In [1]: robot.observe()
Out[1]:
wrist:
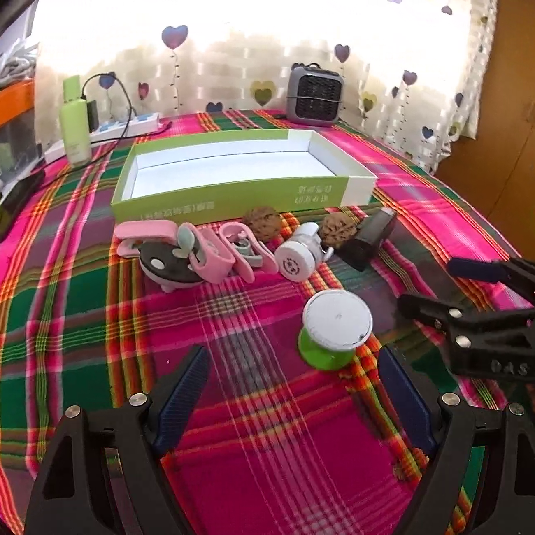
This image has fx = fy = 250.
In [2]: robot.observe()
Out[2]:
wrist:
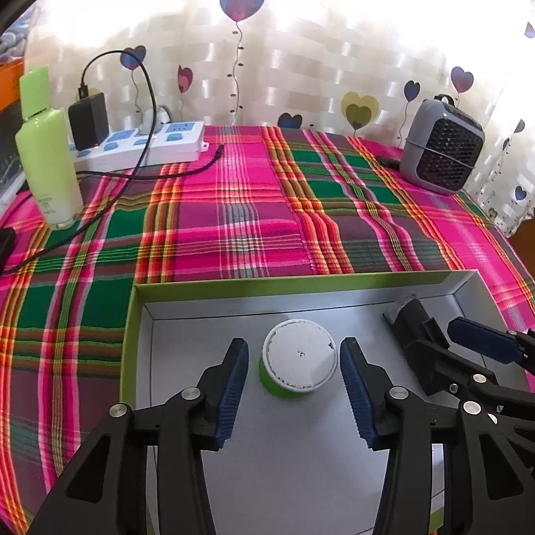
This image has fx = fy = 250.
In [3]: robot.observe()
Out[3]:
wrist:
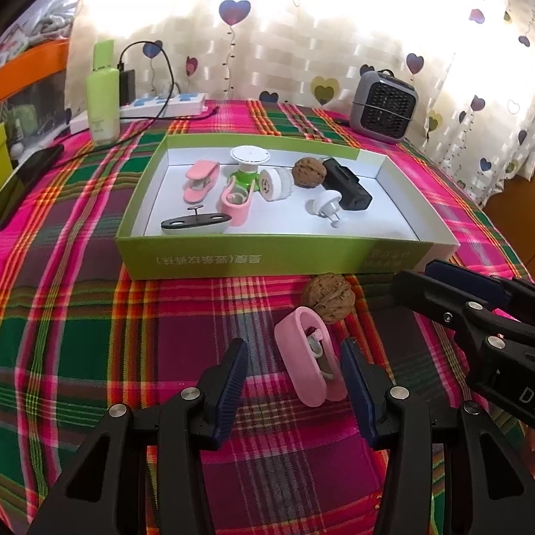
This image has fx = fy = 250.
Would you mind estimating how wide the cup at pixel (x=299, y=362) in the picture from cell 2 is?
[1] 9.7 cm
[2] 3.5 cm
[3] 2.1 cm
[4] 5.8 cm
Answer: 2
